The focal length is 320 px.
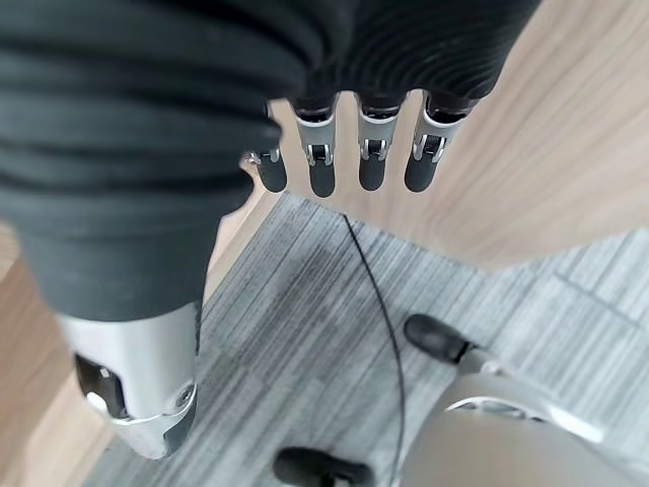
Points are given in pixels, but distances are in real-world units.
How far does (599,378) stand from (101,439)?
2.917ft

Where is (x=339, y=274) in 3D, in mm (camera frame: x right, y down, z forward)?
(61, 30, 616)

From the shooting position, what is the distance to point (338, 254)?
620 mm

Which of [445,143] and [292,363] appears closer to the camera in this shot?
[445,143]

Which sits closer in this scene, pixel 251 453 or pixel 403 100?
pixel 403 100

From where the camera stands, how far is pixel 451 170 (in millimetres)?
279

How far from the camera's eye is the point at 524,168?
0.743ft

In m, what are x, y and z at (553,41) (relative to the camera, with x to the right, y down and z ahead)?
(0.105, -0.093, 0.135)

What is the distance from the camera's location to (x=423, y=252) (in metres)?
0.600

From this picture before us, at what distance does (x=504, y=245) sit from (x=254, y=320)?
440 mm

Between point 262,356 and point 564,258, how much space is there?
0.588 m

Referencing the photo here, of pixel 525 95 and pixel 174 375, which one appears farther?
pixel 525 95

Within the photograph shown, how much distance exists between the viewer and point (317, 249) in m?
0.625

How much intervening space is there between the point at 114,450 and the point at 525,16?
32.61 inches

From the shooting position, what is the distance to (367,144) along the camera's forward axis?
158 mm

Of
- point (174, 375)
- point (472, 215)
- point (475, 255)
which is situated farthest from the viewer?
point (475, 255)

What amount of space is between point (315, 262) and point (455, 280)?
0.263 m

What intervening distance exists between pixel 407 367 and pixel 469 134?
0.472 m

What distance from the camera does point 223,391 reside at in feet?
2.038

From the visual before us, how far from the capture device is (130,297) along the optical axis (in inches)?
2.46

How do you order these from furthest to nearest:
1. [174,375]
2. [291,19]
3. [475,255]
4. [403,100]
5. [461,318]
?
[461,318] → [475,255] → [403,100] → [174,375] → [291,19]

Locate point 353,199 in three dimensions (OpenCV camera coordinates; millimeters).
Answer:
(72, -94, 508)

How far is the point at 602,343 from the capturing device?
559mm
